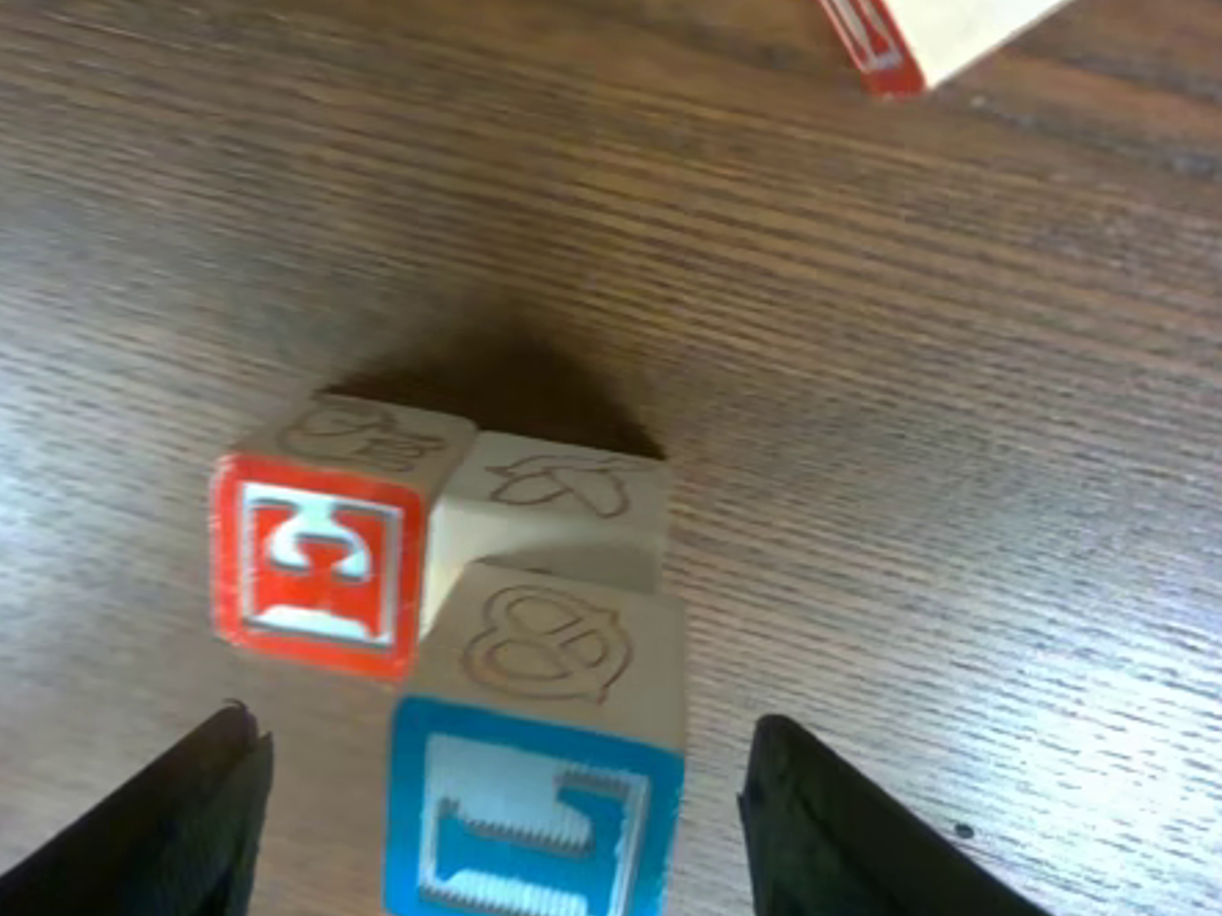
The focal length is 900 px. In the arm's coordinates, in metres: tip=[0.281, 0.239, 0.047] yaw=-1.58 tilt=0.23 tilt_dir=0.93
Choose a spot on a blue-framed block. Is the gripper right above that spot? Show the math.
Blue-framed block: at (528, 804)
Spot straight below the gripper: (498, 759)
Gap right in the picture ≈ 0.004 m
Gap up in the picture ≈ -0.001 m
Picture right, in the arm's axes = (cos(yaw), sin(yaw)) = (cos(-1.58), sin(-1.58)) = (-0.009, -1.000)
Picture up, in the arm's axes = (-sin(yaw), cos(yaw)) = (1.000, -0.009)
Move = gap right × picture right + gap up × picture up = 0.004 × (-0.009, -1.000) + (-0.001) × (1.000, -0.009) = (-0.001, -0.004) m
New position = tip + move = (0.281, 0.239) + (-0.001, -0.004) = (0.280, 0.235) m
Distance to move = √((-0.001)² + (-0.004)²) = 0.004 m
Lined up (within 0.02 m)? 0.004 < 0.02, so yes
